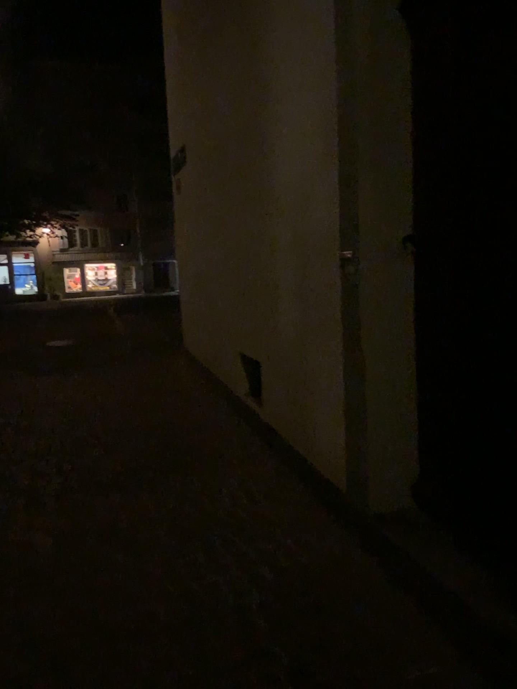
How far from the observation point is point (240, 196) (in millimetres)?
4410

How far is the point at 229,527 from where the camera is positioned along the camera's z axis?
3002mm

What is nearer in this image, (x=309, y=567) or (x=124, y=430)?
(x=309, y=567)

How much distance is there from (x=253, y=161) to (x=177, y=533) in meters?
2.53

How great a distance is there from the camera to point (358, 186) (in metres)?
2.53

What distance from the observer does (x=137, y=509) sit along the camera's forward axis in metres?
3.25

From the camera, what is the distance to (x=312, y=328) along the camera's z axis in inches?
126

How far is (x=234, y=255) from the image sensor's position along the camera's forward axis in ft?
15.3

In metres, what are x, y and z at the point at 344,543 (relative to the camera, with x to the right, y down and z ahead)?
(0.42, 1.01, 2.79)

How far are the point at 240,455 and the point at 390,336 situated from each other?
1735 millimetres

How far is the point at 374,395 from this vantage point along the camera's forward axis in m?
2.72

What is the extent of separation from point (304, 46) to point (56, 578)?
2.86 metres

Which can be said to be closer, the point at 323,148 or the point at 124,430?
the point at 323,148

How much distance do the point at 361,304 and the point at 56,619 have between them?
1.86 metres

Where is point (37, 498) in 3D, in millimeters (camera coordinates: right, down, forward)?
(-1333, 978, 3479)

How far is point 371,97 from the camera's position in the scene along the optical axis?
2477 millimetres

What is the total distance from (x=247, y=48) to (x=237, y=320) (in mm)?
2012

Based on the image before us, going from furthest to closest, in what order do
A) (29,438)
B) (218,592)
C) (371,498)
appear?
(29,438)
(371,498)
(218,592)

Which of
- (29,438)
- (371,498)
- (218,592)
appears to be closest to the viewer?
(218,592)

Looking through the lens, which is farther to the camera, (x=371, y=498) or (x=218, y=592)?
(x=371, y=498)

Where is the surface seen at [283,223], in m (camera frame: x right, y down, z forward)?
(0.16, -0.70, 3.56)

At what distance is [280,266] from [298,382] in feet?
2.49

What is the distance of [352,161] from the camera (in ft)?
8.30
